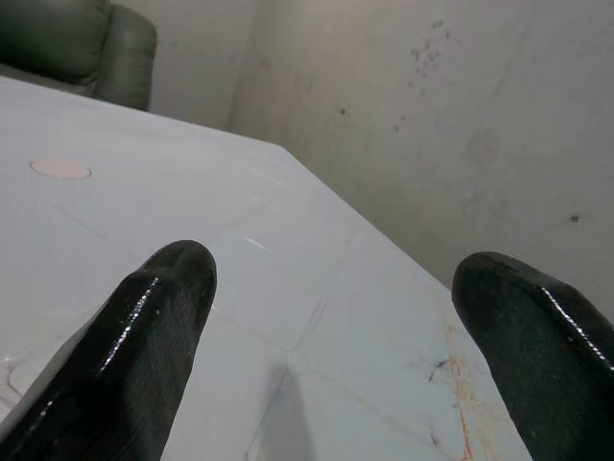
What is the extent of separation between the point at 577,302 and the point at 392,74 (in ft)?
2.64

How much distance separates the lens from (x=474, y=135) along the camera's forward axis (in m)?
0.60

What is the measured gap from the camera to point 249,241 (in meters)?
0.35

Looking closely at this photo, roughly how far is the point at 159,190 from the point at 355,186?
508mm

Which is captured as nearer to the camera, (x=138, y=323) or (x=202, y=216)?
(x=138, y=323)

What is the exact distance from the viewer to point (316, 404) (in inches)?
7.81

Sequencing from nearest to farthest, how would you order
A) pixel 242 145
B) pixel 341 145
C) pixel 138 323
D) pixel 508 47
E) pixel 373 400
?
pixel 138 323 < pixel 373 400 < pixel 508 47 < pixel 242 145 < pixel 341 145

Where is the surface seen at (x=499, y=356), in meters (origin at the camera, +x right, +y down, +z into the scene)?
(0.040, 0.027, 0.083)

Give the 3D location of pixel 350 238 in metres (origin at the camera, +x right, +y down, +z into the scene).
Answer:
(0.046, 0.008, 0.460)

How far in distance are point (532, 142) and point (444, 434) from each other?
44.4cm

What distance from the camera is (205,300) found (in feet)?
0.31

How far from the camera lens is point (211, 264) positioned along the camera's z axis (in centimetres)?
10.1

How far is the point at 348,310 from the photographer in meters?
0.30

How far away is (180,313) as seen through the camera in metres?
0.08

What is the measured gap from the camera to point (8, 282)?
0.20m

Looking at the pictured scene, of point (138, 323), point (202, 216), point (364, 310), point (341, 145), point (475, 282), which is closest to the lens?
point (138, 323)

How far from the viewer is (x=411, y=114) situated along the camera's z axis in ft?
2.46

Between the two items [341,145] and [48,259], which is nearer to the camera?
[48,259]

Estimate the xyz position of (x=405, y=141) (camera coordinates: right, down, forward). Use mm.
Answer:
(182, -175, 754)

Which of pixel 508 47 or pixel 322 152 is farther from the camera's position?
pixel 322 152

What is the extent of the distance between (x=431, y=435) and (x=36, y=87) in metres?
0.72

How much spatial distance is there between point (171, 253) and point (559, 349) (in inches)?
3.12

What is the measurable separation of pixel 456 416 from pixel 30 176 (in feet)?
1.23
